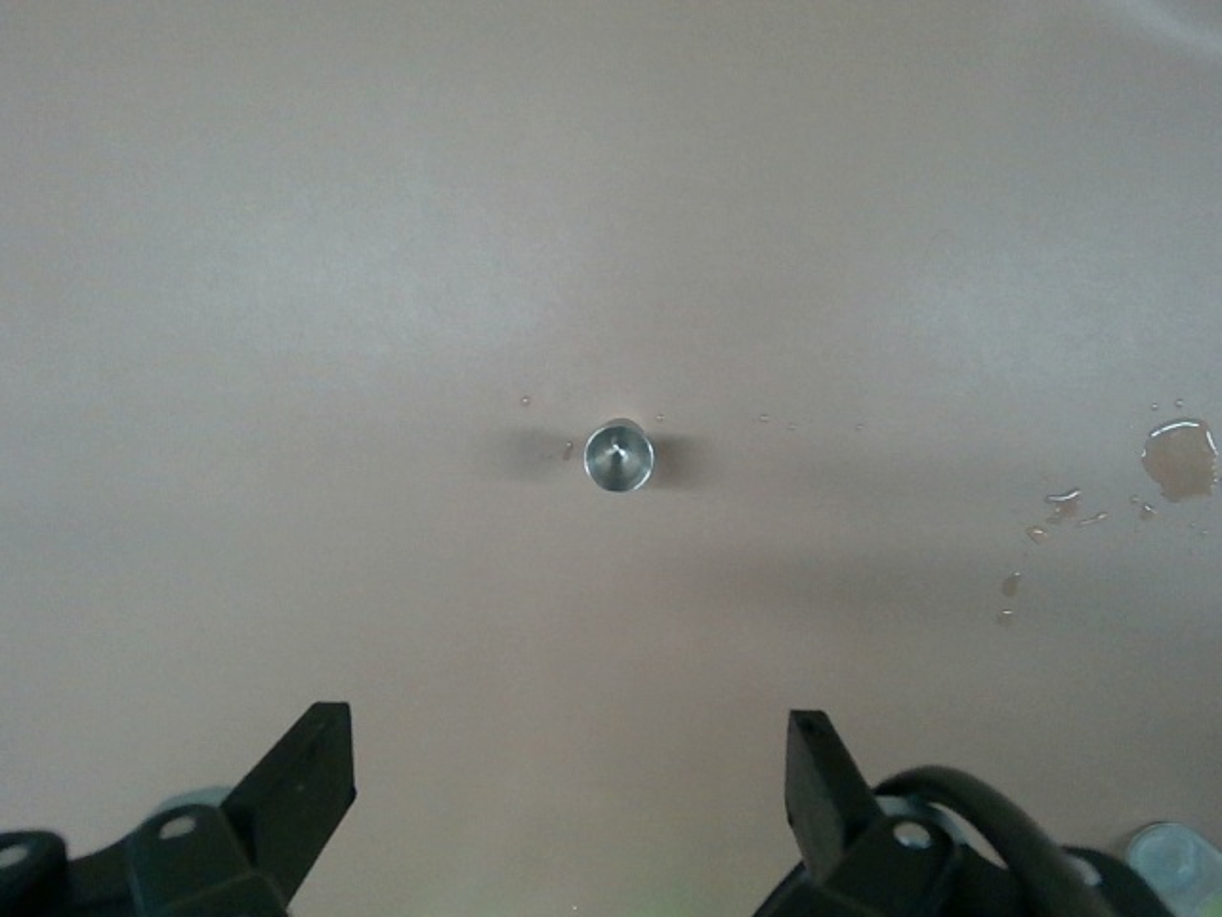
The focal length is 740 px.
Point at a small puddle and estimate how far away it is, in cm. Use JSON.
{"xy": [1179, 461], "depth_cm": 62.6}
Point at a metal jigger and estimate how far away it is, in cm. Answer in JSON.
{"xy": [621, 455], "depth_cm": 52.9}
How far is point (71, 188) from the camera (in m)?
0.61
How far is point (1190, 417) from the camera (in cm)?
62.1
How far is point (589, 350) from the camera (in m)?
0.62
